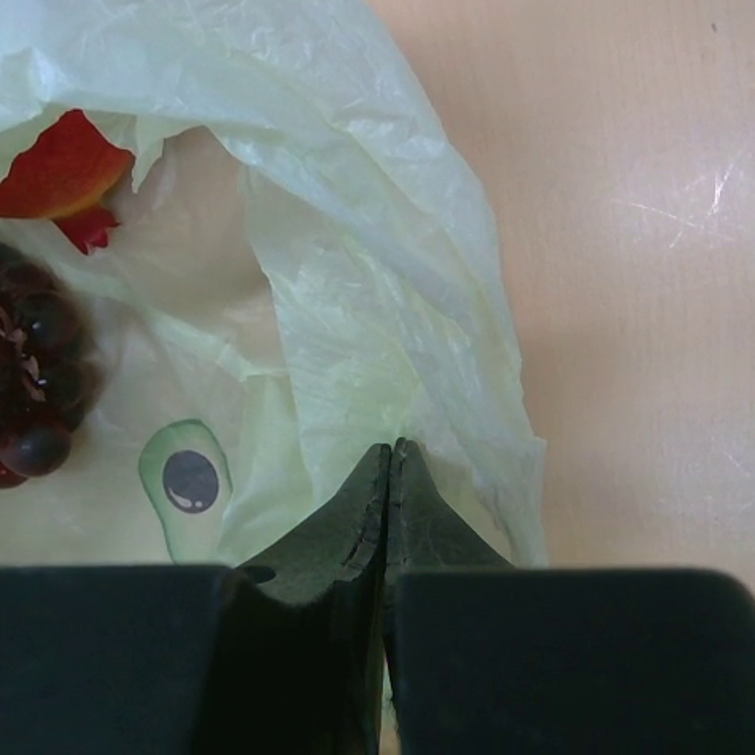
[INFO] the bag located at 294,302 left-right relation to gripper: Left.
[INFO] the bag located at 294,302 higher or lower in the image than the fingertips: Higher.
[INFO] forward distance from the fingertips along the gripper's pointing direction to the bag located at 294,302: 1.9 in.
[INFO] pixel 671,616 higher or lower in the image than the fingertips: Lower.
